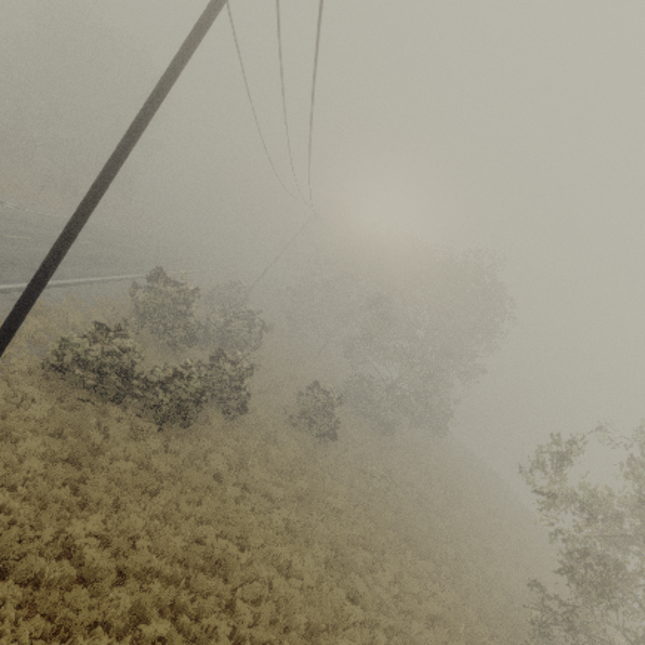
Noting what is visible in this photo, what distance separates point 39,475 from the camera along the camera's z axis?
11.4 meters

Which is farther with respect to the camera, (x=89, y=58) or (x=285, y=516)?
(x=89, y=58)

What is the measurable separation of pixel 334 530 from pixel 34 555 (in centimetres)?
1016

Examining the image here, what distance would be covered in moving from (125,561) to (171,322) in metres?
14.2

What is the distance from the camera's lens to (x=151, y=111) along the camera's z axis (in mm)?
9233

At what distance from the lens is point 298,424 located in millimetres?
25346

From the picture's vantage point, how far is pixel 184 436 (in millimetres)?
16690

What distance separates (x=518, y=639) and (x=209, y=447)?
13.8m

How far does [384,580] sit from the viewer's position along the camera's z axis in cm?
1542

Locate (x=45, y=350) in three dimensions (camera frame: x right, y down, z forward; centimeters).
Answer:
(-954, 105, 1699)

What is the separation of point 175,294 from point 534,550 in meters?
27.8

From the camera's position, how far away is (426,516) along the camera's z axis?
77.0ft

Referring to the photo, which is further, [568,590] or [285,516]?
[568,590]

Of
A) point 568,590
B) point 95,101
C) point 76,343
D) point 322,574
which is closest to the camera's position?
point 322,574

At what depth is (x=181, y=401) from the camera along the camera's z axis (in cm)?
1763

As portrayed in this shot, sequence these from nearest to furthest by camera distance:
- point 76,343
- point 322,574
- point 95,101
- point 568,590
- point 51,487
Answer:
point 51,487 → point 322,574 → point 76,343 → point 568,590 → point 95,101

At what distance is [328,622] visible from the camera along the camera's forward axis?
12.0 metres

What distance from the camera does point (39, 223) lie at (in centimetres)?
3027

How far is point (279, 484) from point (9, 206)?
24.5m

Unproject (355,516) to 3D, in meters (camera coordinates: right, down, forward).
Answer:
(1.39, 8.17, 19.27)

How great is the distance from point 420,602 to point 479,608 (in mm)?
3788

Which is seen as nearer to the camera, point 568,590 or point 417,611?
point 417,611
